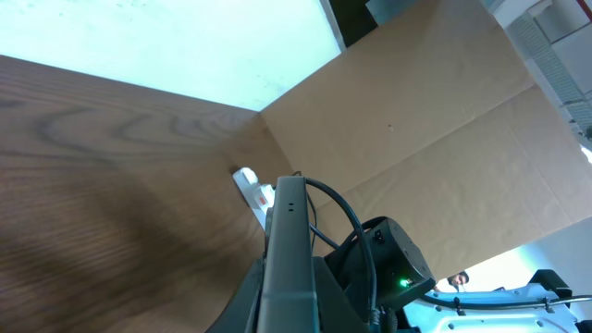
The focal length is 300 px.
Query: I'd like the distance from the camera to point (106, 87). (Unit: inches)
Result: 18.5 in.
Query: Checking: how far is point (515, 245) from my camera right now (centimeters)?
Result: 89.6 cm.
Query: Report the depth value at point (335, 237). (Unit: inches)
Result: 41.3 in.
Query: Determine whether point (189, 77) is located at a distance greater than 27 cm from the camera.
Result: Yes.
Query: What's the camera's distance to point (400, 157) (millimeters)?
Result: 974 mm.
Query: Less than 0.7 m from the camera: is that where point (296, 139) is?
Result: No.
